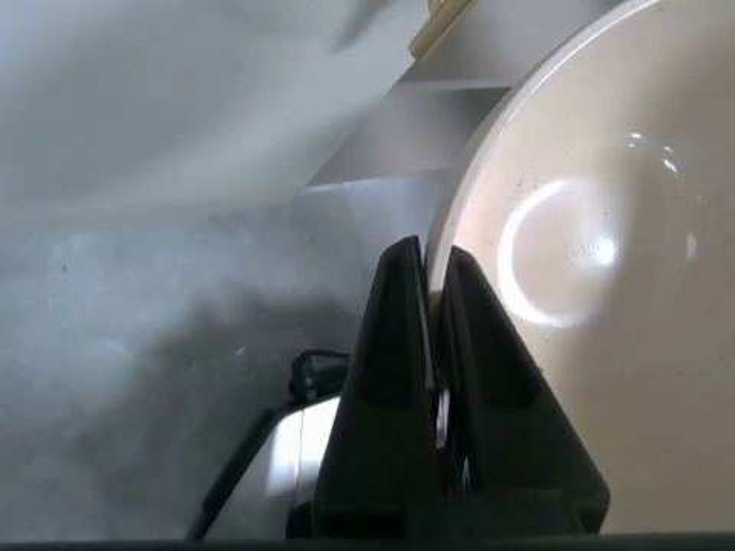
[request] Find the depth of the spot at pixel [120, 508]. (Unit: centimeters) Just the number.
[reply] 68.6
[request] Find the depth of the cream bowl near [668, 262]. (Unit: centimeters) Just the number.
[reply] 15.8
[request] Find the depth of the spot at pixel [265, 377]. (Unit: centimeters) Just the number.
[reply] 75.2
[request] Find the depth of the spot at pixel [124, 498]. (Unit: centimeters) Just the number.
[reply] 68.8
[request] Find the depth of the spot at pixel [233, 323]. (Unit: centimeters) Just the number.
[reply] 73.4
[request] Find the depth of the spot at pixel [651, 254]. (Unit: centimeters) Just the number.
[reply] 15.8
